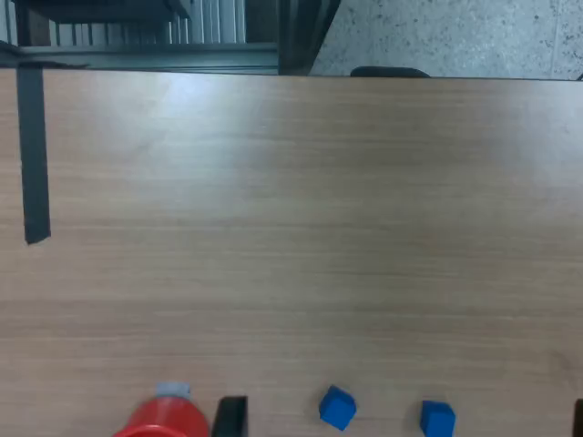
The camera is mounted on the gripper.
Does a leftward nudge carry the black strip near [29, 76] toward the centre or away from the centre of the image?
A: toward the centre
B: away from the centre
B

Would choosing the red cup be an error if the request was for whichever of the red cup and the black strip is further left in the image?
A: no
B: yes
B

